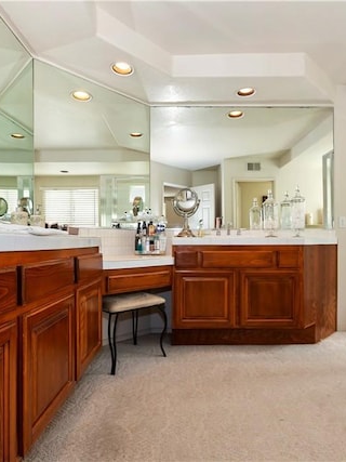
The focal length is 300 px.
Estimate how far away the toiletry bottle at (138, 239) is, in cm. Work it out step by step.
Edge pixels: (138, 222), (139, 253)
True size ≈ 25.6 cm
Size in pixels = √((139 - 138)² + (253 - 222)²) = 31 px
Depth = focal length · true size / size in pixels = 300 · 25.6 / 31 = 247.7 cm
